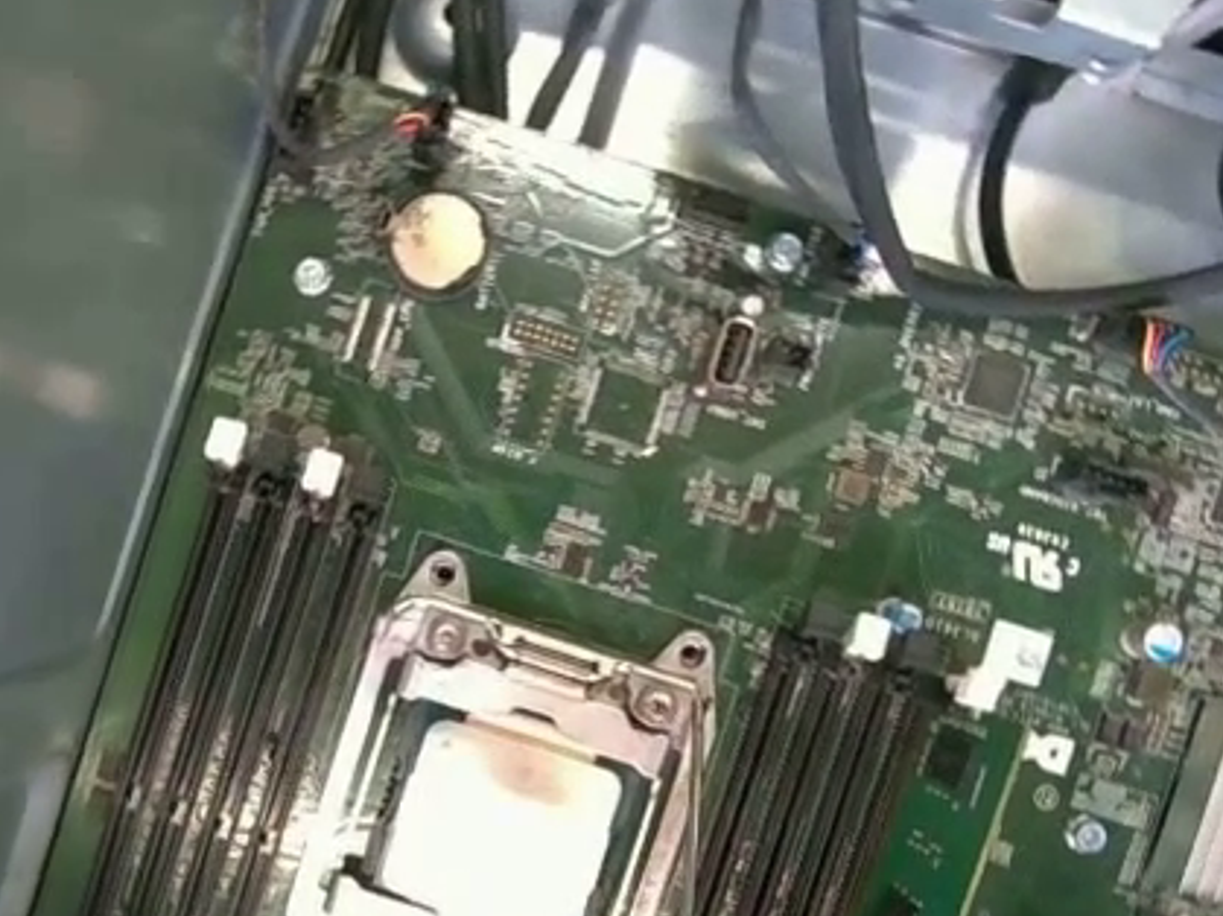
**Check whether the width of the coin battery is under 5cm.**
yes

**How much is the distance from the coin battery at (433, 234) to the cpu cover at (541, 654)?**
~9.1cm

